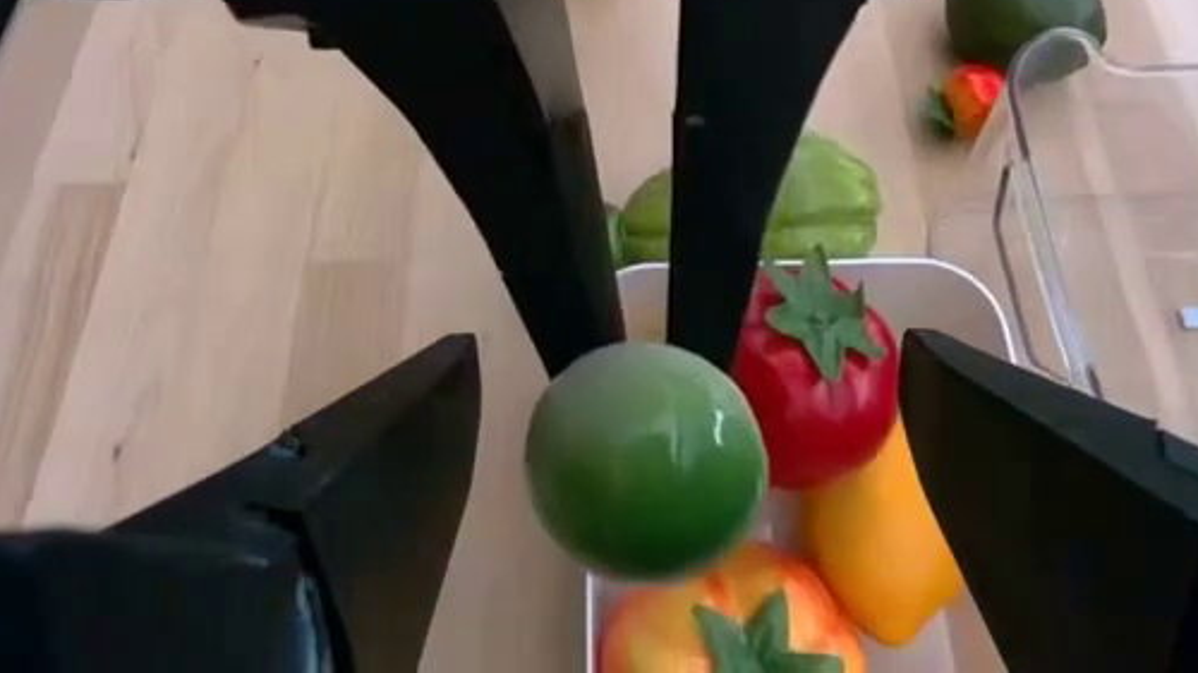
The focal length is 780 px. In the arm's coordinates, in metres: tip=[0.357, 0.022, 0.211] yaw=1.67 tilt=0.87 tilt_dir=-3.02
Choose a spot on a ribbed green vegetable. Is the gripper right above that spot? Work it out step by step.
Ribbed green vegetable: at (825, 204)
Going straight down, the gripper lands at: (682, 376)
Error right in the image ≈ 0.068 m
Error up in the image ≈ 0.122 m
Image right, in the arm's axes = (cos(yaw), sin(yaw)) = (cos(1.67), sin(1.67)) = (-0.099, 0.995)
Image up, in the arm's axes = (-sin(yaw), cos(yaw)) = (-0.995, -0.099)
Move = error right · image right + error up · image up = 0.068 · (-0.099, 0.995) + 0.122 · (-0.995, -0.099) = (-0.128, 0.056) m
Goal = tip + move = (0.357, 0.022) + (-0.128, 0.056) = (0.229, 0.078) m
Distance to move = √((-0.128)² + 0.056²) = 0.140 m
Lined up (within 0.02 m)? 0.140 ≥ 0.02, so no
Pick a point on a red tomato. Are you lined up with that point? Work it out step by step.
Red tomato: at (815, 393)
Going straight down, the gripper lands at: (682, 376)
Error right in the image ≈ 0.044 m
Error up in the image ≈ 0.033 m (measured parallel to the ground, though from here the point appears below the landing spot)
Image right, in the arm's axes = (cos(yaw), sin(yaw)) = (cos(1.67), sin(1.67)) = (-0.099, 0.995)
Image up, in the arm's axes = (-sin(yaw), cos(yaw)) = (-0.995, -0.099)
Move = error right · image right + error up · image up = 0.044 · (-0.099, 0.995) + 0.033 · (-0.995, -0.099) = (-0.037, 0.041) m
Goal = tip + move = (0.357, 0.022) + (-0.037, 0.041) = (0.320, 0.063) m
Distance to move = √((-0.037)² + 0.041²) = 0.055 m
Lined up (within 0.02 m)? 0.055 ≥ 0.02, so no
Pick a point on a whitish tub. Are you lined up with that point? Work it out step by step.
Whitish tub: at (645, 271)
Going straight down, the gripper lands at: (682, 376)
Error right in the image ≈ -0.001 m
Error up in the image ≈ 0.082 m
Image right, in the arm's axes = (cos(yaw), sin(yaw)) = (cos(1.67), sin(1.67)) = (-0.099, 0.995)
Image up, in the arm's axes = (-sin(yaw), cos(yaw)) = (-0.995, -0.099)
Move = error right · image right + error up · image up = -0.001 · (-0.099, 0.995) + 0.082 · (-0.995, -0.099) = (-0.081, -0.009) m
Goal = tip + move = (0.357, 0.022) + (-0.081, -0.009) = (0.276, 0.013) m
Distance to move = √((-0.081)² + (-0.009)²) = 0.081 m
Lined up (within 0.02 m)? 0.081 ≥ 0.02, so no
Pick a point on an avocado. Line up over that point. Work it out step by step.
Avocado: at (1031, 5)
Going straight down, the gripper lands at: (682, 376)
Error right in the image ≈ 0.180 m
Error up in the image ≈ 0.233 m
Image right, in the arm's axes = (cos(yaw), sin(yaw)) = (cos(1.67), sin(1.67)) = (-0.099, 0.995)
Image up, in the arm's axes = (-sin(yaw), cos(yaw)) = (-0.995, -0.099)
Move = error right · image right + error up · image up = 0.180 · (-0.099, 0.995) + 0.233 · (-0.995, -0.099) = (-0.250, 0.156) m
Goal = tip + move = (0.357, 0.022) + (-0.250, 0.156) = (0.107, 0.178) m
Distance to move = √((-0.250)² + 0.156²) = 0.295 m
Lined up before the move (within 0.02 m)? 0.295 ≥ 0.02, so no
